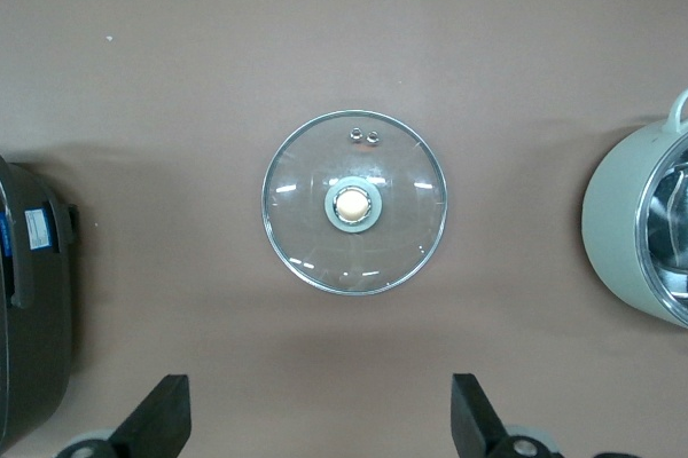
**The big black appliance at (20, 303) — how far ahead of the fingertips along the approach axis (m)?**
0.293

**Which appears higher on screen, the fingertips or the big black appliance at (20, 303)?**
the big black appliance at (20, 303)

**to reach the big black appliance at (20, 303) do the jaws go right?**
no

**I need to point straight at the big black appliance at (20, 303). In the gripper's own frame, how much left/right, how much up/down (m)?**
left 0.336, down 0.055

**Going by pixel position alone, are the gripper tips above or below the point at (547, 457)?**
above

